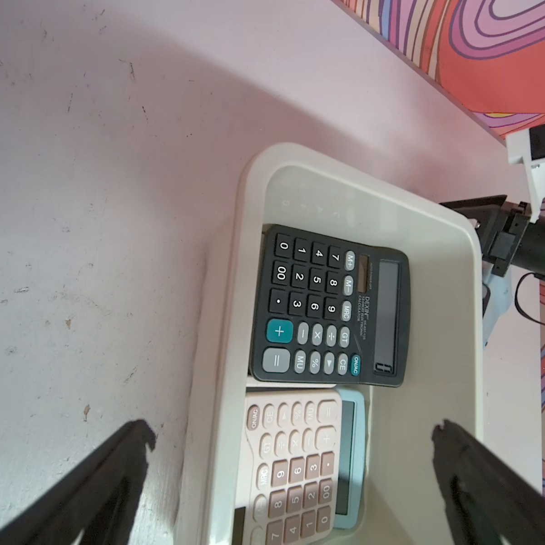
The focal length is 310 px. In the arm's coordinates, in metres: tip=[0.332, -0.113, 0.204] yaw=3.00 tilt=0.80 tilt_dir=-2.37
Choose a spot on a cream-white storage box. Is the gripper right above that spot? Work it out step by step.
Cream-white storage box: at (223, 358)
Spot straight below the gripper: (232, 403)
Offset right in the picture: about -0.004 m
Offset up in the picture: about 0.019 m
Picture right, in the arm's axes = (cos(yaw), sin(yaw)) = (cos(3.00), sin(3.00)) = (-0.990, 0.141)
Picture up, in the arm's axes = (-sin(yaw), cos(yaw)) = (-0.141, -0.990)
Move = offset right * picture right + offset up * picture up = -0.004 * (-0.990, 0.141) + 0.019 * (-0.141, -0.990) = (0.001, -0.019) m
Goal = tip + move = (0.332, -0.113) + (0.001, -0.019) = (0.333, -0.132) m
Distance to move = sqrt(0.001^2 + (-0.019)^2) = 0.019 m
Lined up (within 0.02 m)? 0.019 < 0.02, so yes
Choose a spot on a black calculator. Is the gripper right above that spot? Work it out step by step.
Black calculator: at (327, 302)
Spot straight below the gripper: (232, 403)
Offset right in the picture: about 0.115 m
Offset up in the picture: about 0.046 m
Picture right, in the arm's axes = (cos(yaw), sin(yaw)) = (cos(3.00), sin(3.00)) = (-0.990, 0.141)
Picture up, in the arm's axes = (-sin(yaw), cos(yaw)) = (-0.141, -0.990)
Move = offset right * picture right + offset up * picture up = 0.115 * (-0.990, 0.141) + 0.046 * (-0.141, -0.990) = (-0.120, -0.029) m
Goal = tip + move = (0.332, -0.113) + (-0.120, -0.029) = (0.212, -0.142) m
Distance to move = sqrt((-0.120)^2 + (-0.029)^2) = 0.123 m
Lined up (within 0.02 m)? 0.123 >= 0.02, so no
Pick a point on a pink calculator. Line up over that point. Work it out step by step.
Pink calculator: at (294, 468)
Spot straight below the gripper: (232, 403)
Offset right in the picture: about 0.098 m
Offset up in the picture: about -0.085 m
Picture right, in the arm's axes = (cos(yaw), sin(yaw)) = (cos(3.00), sin(3.00)) = (-0.990, 0.141)
Picture up, in the arm's axes = (-sin(yaw), cos(yaw)) = (-0.141, -0.990)
Move = offset right * picture right + offset up * picture up = 0.098 * (-0.990, 0.141) + (-0.085) * (-0.141, -0.990) = (-0.085, 0.098) m
Goal = tip + move = (0.332, -0.113) + (-0.085, 0.098) = (0.247, -0.015) m
Distance to move = sqrt((-0.085)^2 + 0.098^2) = 0.130 m
Lined up before the move (within 0.02 m)? 0.130 >= 0.02, so no
